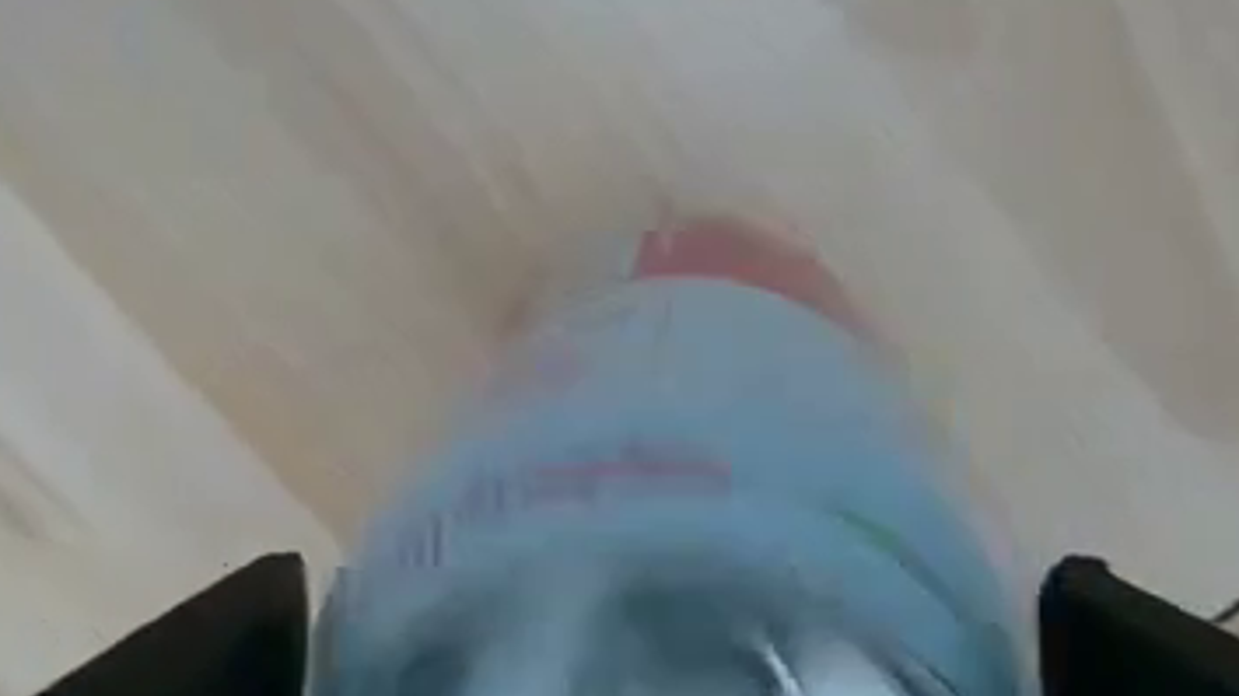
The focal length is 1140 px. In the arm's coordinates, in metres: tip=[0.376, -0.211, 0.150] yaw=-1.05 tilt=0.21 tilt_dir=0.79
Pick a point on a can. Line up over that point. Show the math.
Can: at (666, 673)
Where the gripper would land: (685, 608)
Error right in the image ≈ -0.002 m
Error up in the image ≈ -0.001 m
Image right, in the arm's axes = (cos(yaw), sin(yaw)) = (cos(-1.05), sin(-1.05)) = (0.498, -0.867)
Image up, in the arm's axes = (-sin(yaw), cos(yaw)) = (0.867, 0.498)
Move = error right × image right + error up × image up = -0.002 × (0.498, -0.867) + (-0.001) × (0.867, 0.498) = (-0.002, 0.001) m
Goal = tip + move = (0.376, -0.211) + (-0.002, 0.001) = (0.374, -0.210) m
Distance to move = √((-0.002)² + 0.001²) = 0.002 m
Lined up to begin with (within 0.02 m)? 0.002 < 0.02, so yes
